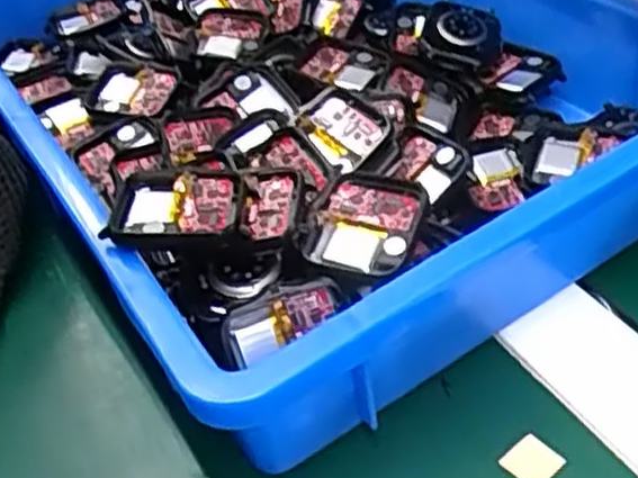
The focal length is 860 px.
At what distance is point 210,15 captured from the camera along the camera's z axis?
0.456 m

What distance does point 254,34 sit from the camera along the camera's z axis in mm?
450

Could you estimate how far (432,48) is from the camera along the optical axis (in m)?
0.406

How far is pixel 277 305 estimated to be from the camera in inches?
11.14

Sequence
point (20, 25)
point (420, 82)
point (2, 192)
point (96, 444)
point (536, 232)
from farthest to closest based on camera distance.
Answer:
point (20, 25) → point (420, 82) → point (2, 192) → point (96, 444) → point (536, 232)

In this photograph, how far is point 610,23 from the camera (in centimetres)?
38.1

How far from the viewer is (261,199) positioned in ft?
1.002

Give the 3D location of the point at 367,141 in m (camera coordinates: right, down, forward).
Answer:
(0.019, -0.039, 0.345)

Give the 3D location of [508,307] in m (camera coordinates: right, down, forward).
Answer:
(0.069, 0.025, 0.313)

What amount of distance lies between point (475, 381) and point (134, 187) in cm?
13.9

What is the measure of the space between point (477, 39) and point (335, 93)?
0.332 ft

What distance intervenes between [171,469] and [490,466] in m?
0.107

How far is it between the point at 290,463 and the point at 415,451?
0.042 m

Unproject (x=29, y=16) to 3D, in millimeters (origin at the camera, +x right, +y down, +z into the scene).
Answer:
(-169, -130, 505)

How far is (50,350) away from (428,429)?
0.516ft

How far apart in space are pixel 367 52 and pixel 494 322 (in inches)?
6.81

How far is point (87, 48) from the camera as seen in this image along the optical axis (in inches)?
18.12

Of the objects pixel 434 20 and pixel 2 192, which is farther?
pixel 434 20

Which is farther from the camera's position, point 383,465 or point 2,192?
point 2,192

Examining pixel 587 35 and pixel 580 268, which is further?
pixel 587 35

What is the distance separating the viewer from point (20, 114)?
0.356 m

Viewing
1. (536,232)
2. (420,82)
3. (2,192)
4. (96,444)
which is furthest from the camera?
(420,82)

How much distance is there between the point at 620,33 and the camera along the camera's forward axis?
0.379 m
